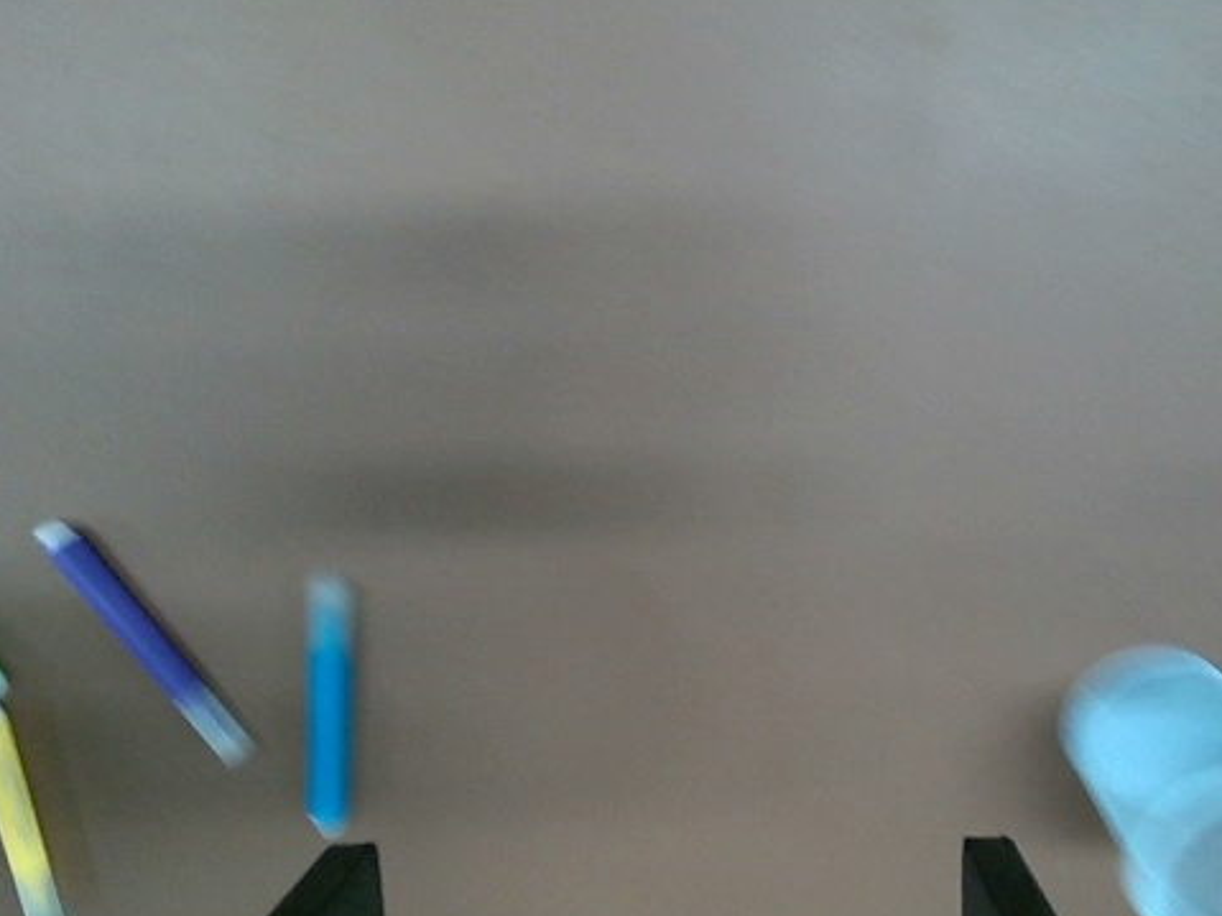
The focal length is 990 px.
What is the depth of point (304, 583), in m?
0.457
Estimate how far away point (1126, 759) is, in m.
0.424
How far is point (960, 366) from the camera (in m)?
0.417
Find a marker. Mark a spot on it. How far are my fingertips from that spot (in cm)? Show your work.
Where the fingertips would meet: pixel (673, 858), depth ≈ 16.4 cm
Marker: pixel (82, 565), depth ≈ 44.6 cm
Forward = object depth - fingertip depth = 44.6 - 16.4 = 28.2 cm
Right of the fingertips ≈ -28.8 cm
Down from the fingertips ≈ -3.0 cm
Distance = sqrt(forward^2 + right^2 + down^2) = sqrt(28.2^2 + (-28.8)^2 + (-3.0)^2) = 40.4 cm
